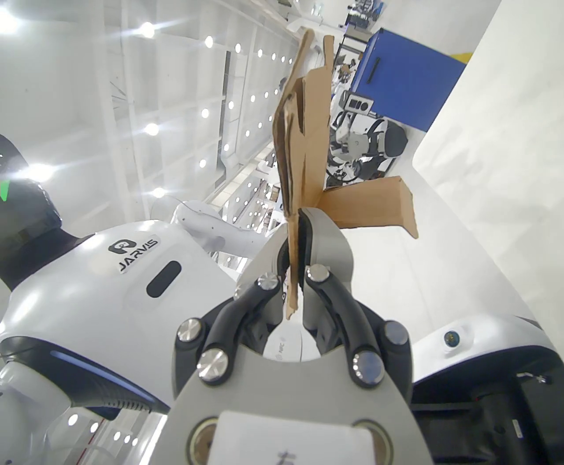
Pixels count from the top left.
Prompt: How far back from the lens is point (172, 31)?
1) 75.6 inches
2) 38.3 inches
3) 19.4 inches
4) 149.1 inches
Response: 4

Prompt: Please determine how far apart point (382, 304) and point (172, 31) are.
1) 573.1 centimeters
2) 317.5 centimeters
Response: 1

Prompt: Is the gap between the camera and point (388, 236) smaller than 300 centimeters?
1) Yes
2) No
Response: 1

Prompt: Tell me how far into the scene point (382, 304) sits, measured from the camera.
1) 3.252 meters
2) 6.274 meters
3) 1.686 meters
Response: 3

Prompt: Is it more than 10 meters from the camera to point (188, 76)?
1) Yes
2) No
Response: 2

